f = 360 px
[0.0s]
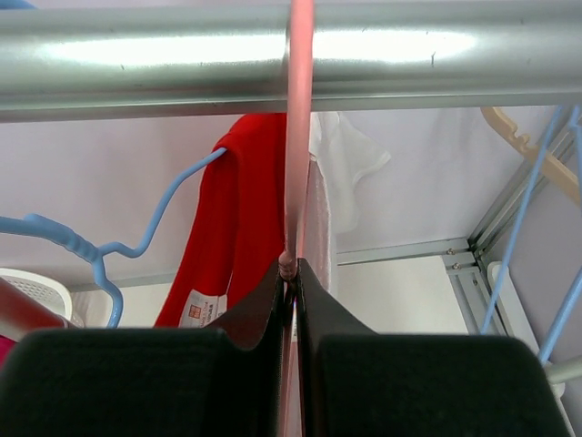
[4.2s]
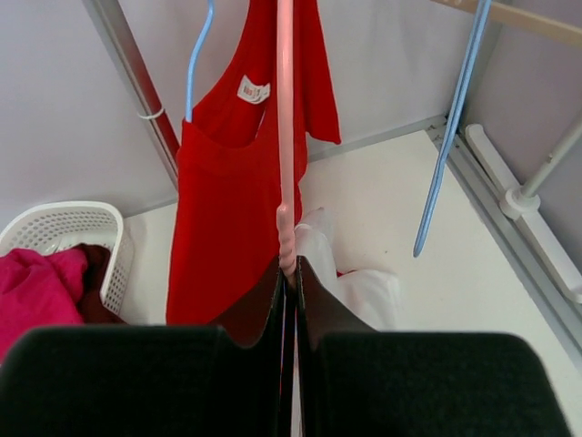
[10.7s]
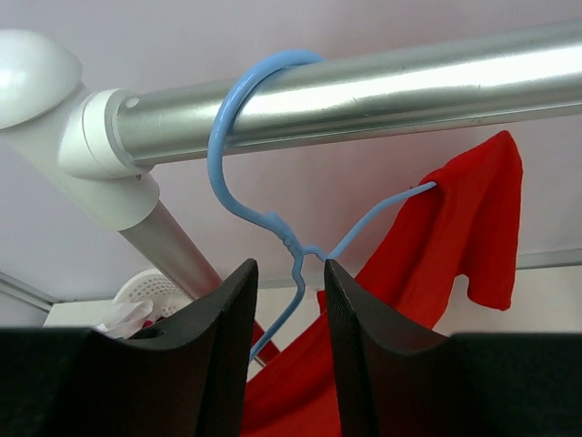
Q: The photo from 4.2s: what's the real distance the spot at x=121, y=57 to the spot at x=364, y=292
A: 0.464 meters
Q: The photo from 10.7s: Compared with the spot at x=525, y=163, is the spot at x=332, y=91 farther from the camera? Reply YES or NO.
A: NO
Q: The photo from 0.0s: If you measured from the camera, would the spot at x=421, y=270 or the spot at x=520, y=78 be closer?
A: The spot at x=520, y=78
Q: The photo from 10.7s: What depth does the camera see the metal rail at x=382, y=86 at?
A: 0.079 meters
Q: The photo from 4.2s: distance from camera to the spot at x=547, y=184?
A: 0.569 meters
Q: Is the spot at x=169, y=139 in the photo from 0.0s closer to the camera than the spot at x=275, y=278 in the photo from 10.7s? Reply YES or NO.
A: YES
